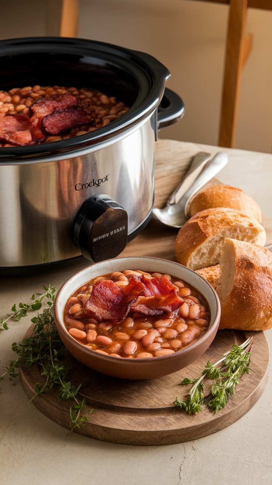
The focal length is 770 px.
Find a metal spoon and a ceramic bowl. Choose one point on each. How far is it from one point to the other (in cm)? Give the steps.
Metal spoon: pixel (182, 205), depth ~ 100.1 cm
Ceramic bowl: pixel (145, 363), depth ~ 66.6 cm
Difference in the image plane ~ 16.1 cm
Depth difference = 100.1 - 66.6 = 33.5 cm
Total distance = sqrt(difference in the image plane**2 + depth difference**2) = sqrt(16.1**2 + 33.5**2) = 37.2 cm
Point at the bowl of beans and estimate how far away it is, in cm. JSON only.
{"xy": [136, 316], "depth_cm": 72.0}
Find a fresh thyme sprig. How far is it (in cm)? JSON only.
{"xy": [219, 380], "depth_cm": 71.8}
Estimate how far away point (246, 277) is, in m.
0.767
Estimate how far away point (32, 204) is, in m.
0.784
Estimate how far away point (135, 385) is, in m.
0.715
